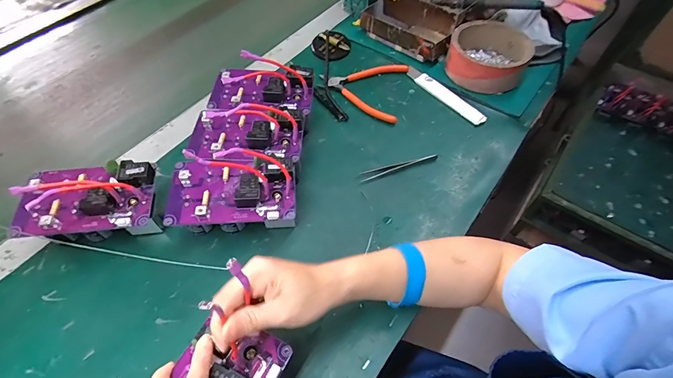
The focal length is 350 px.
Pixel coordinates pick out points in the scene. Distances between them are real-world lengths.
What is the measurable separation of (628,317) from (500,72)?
39.7 cm

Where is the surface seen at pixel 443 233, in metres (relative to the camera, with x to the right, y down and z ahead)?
(0.129, 0.054, 0.422)

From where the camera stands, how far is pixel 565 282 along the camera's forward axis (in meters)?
0.276

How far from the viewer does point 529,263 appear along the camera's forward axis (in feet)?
1.007

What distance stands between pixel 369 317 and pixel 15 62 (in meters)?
0.733

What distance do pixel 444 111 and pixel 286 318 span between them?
405 millimetres

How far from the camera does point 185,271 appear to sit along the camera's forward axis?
38.8 centimetres

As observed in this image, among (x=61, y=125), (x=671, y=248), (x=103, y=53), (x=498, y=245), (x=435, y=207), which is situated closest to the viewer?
(x=498, y=245)

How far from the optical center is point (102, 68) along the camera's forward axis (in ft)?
1.988

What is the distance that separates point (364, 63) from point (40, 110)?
529mm

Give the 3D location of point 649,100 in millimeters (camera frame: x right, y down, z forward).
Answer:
(1017, -289, 1130)

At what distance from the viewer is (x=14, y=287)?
38.7 cm

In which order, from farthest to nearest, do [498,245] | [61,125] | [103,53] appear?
[103,53] → [61,125] → [498,245]

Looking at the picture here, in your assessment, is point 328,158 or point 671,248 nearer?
point 328,158

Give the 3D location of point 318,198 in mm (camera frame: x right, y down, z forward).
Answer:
(-24, 13, 453)

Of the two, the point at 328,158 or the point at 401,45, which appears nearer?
the point at 328,158

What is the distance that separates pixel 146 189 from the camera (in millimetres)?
389

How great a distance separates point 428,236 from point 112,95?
21.37 inches

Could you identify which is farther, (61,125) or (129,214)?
(61,125)

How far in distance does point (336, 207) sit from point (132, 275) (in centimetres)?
24.6

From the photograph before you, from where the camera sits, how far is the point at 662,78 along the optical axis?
1.172 meters

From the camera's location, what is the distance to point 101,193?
372 millimetres

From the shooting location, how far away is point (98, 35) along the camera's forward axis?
668 mm
